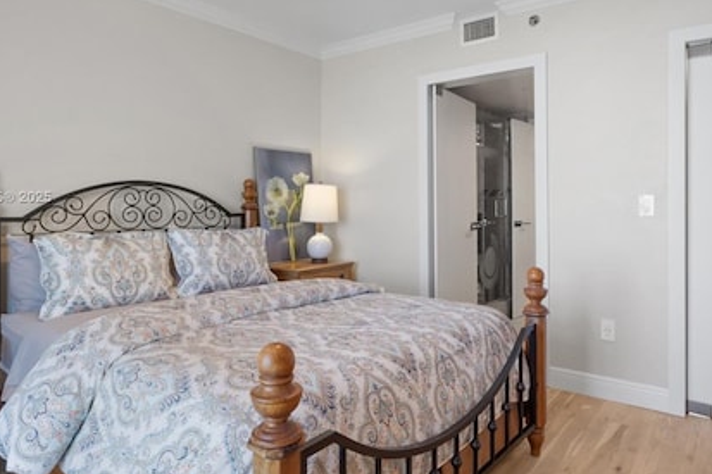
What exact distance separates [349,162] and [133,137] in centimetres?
169

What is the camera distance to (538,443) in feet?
7.74

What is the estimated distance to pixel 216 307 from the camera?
7.16ft

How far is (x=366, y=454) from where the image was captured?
1.34m

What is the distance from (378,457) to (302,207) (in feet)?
8.80

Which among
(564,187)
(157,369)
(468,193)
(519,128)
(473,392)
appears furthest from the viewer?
(519,128)

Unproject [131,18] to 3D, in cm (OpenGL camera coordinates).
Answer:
(-134, 132, -303)

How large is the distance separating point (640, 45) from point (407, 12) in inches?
59.8

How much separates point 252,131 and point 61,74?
1.29 meters

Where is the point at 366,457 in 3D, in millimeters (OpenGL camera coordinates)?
(32, -603, -1448)

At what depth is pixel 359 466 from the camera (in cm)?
143

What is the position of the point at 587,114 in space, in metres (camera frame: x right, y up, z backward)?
(1.42, 0.75, -2.98)

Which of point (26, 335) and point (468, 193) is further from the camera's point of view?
point (468, 193)

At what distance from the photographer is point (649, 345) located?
2861 mm

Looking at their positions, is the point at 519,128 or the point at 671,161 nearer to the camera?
the point at 671,161

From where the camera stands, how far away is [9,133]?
8.58 feet

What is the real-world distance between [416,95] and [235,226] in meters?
1.64

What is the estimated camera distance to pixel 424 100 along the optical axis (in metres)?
3.70

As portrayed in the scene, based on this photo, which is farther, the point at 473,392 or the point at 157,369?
the point at 473,392

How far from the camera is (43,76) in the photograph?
8.87 feet

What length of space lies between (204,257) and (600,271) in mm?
2312

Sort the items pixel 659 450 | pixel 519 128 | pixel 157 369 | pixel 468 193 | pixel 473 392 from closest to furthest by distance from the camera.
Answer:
1. pixel 157 369
2. pixel 473 392
3. pixel 659 450
4. pixel 468 193
5. pixel 519 128

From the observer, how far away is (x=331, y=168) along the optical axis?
170 inches
